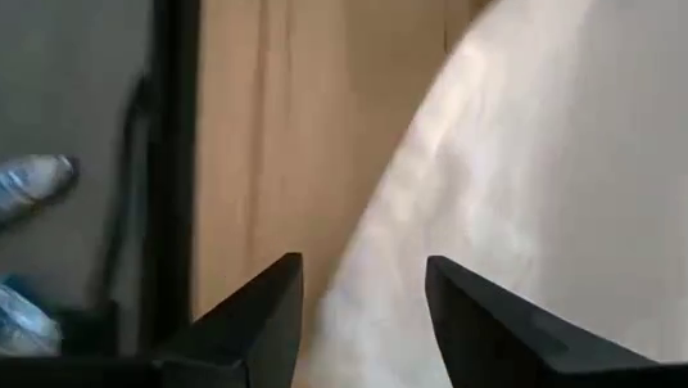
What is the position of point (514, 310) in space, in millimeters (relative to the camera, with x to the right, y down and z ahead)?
(30, 20, 74)

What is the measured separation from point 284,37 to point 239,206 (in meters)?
0.06

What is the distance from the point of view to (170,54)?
129 mm

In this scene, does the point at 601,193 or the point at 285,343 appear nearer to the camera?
the point at 285,343

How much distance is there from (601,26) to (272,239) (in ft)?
0.39

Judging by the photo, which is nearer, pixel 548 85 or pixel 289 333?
pixel 289 333

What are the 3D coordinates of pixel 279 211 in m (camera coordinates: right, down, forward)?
(-0.019, 0.005, 0.124)

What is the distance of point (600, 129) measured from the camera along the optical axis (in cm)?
12.9

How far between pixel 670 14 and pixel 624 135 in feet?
0.12

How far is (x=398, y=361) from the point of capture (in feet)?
0.38

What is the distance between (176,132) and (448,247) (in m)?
0.09

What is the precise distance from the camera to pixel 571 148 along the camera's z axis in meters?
0.13

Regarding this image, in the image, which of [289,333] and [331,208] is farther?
[331,208]

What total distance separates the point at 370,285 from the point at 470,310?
0.04 metres

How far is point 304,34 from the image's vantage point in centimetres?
13.3

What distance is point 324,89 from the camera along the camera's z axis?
13.0 centimetres

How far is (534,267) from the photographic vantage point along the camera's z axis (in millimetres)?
124

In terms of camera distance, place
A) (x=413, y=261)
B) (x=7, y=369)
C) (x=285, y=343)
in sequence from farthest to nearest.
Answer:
(x=413, y=261) → (x=285, y=343) → (x=7, y=369)

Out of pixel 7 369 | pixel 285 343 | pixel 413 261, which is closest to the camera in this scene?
pixel 7 369

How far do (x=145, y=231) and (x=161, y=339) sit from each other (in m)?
0.03

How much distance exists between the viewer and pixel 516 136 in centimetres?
12.9

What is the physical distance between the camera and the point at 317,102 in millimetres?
129

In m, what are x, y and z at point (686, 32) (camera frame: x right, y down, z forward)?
(0.101, -0.047, 0.126)
